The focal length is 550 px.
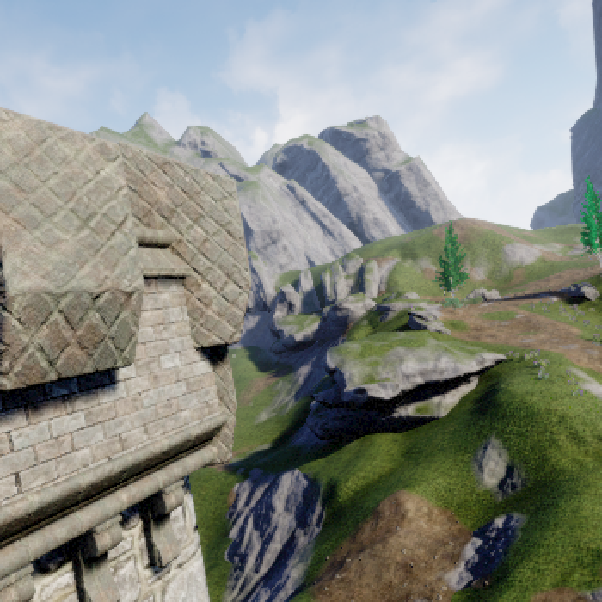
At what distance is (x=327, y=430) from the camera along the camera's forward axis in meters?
48.2

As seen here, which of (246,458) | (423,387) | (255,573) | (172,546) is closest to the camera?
(172,546)

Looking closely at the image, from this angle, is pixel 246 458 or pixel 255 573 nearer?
pixel 255 573

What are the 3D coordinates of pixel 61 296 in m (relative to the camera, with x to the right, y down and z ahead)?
(-1.65, -0.03, 3.59)

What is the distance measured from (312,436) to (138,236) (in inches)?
1899

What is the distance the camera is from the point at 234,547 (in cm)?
4316

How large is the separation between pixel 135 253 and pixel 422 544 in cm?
3136

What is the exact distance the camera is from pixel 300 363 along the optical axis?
243ft

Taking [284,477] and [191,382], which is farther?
[284,477]

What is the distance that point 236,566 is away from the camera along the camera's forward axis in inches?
1624

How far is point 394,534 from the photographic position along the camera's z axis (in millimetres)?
32346

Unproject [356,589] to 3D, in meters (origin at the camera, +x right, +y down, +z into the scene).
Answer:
(2.98, 15.86, 29.46)

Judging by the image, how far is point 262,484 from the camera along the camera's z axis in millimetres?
47789

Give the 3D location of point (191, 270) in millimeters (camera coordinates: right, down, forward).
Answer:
(-1211, -312, 5926)

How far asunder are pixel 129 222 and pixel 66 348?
1.21 meters

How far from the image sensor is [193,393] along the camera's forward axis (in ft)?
18.8

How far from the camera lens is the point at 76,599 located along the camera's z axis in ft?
14.3

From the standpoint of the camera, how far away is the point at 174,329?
560 centimetres

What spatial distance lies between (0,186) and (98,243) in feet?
2.83

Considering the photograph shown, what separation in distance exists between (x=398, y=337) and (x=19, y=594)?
152ft

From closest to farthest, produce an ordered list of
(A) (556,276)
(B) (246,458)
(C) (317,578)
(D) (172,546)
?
1. (D) (172,546)
2. (C) (317,578)
3. (B) (246,458)
4. (A) (556,276)

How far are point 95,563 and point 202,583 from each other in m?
2.05

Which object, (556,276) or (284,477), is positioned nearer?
(284,477)
